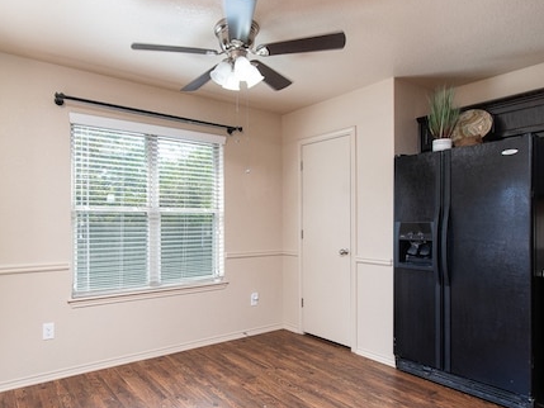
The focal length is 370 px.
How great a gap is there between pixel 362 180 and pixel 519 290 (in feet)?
4.98

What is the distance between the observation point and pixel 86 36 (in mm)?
2415

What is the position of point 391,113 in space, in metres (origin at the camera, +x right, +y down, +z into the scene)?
(1.04, -0.81, 3.51)

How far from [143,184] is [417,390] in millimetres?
2820

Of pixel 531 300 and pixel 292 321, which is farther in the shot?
pixel 292 321

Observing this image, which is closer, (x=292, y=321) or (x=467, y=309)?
(x=467, y=309)

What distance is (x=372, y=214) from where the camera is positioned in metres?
3.65

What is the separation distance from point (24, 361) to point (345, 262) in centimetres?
299

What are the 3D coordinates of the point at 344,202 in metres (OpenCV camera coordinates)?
(0.71, -0.02, 3.88)

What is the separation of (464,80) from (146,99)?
293cm

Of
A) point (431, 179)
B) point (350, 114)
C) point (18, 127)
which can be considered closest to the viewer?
point (18, 127)

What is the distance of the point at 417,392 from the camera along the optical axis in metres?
2.91

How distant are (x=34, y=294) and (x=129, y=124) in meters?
1.64

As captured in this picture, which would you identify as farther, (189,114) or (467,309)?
(189,114)

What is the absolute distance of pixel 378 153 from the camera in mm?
3608

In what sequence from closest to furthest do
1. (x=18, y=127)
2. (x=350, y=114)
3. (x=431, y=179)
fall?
(x=18, y=127)
(x=431, y=179)
(x=350, y=114)

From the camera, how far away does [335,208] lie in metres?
3.96

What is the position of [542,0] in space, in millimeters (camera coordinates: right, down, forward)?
(1527, -1170, 2392)

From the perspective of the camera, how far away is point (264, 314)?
13.9 feet

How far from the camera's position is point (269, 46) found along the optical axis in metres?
2.05

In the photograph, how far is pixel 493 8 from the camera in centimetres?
244

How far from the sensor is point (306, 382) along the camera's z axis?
2.96m

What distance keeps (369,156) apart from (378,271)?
3.58ft
